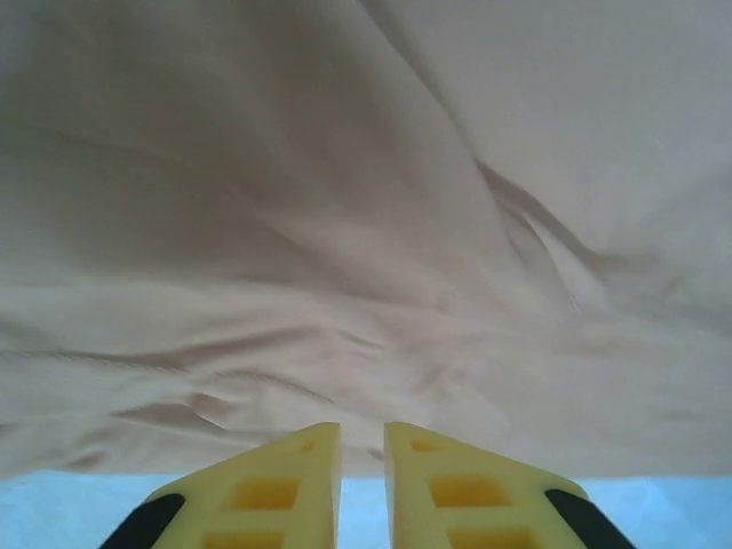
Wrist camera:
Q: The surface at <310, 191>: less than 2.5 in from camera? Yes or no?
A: No.
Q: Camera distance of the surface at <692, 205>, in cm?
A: 17 cm.
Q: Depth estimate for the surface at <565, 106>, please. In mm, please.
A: 129 mm.
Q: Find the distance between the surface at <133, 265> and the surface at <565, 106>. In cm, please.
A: 13 cm.
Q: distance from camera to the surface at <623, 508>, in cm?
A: 30 cm.
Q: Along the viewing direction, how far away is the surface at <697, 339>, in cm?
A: 22 cm.
